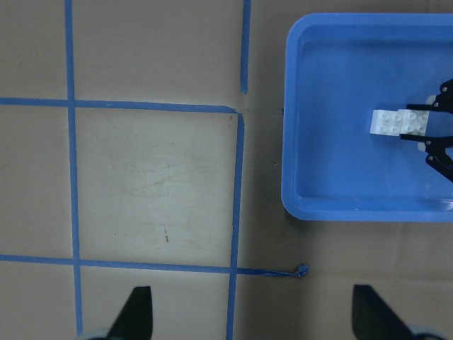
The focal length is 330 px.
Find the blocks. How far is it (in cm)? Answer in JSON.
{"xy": [399, 122], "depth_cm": 43.2}
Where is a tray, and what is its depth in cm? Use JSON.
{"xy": [340, 177], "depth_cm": 46.8}
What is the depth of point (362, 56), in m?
0.44
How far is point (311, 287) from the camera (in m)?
0.50
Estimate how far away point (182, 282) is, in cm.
50.6
